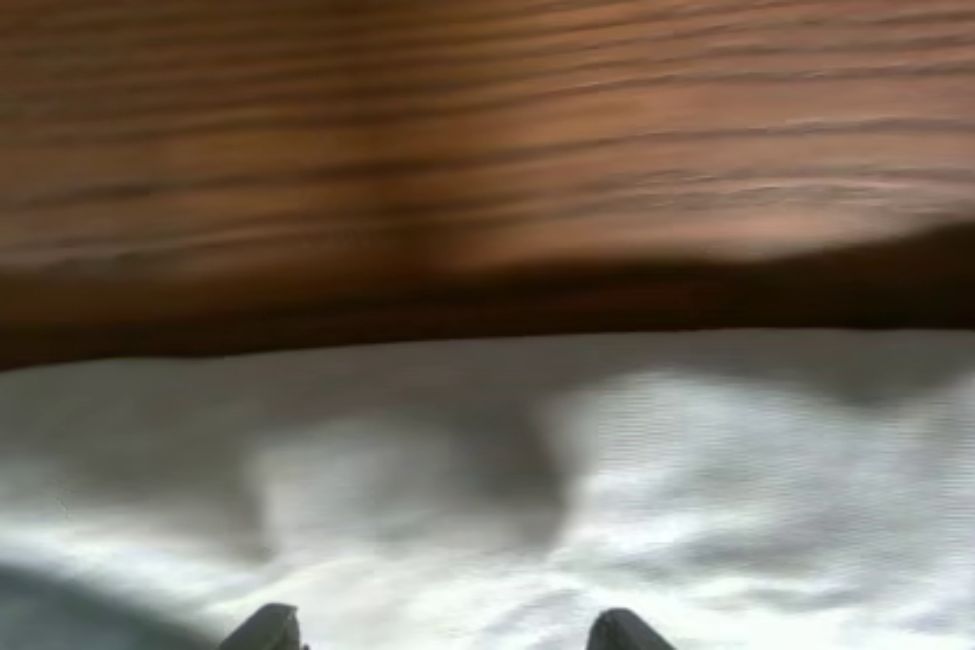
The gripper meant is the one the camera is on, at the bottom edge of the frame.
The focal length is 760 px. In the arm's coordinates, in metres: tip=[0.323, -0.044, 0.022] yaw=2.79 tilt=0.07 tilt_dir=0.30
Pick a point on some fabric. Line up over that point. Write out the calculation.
Fabric: at (882, 510)
Going straight down, the gripper lands at: (446, 569)
Error right in the image ≈ 0.057 m
Error up in the image ≈ 0.013 m
Image right, in the arm's axes = (cos(yaw), sin(yaw)) = (cos(2.79), sin(2.79)) = (-0.939, 0.344)
Image up, in the arm's axes = (-sin(yaw), cos(yaw)) = (-0.344, -0.939)
Move = error right × image right + error up × image up = 0.057 × (-0.939, 0.344) + 0.013 × (-0.344, -0.939) = (-0.058, 0.007) m
New position = tip + move = (0.323, -0.044) + (-0.058, 0.007) = (0.265, -0.037) m
Distance to move = √((-0.058)² + 0.007²) = 0.058 m
Lined up before the move (within 0.02 m)? 0.058 ≥ 0.02, so no
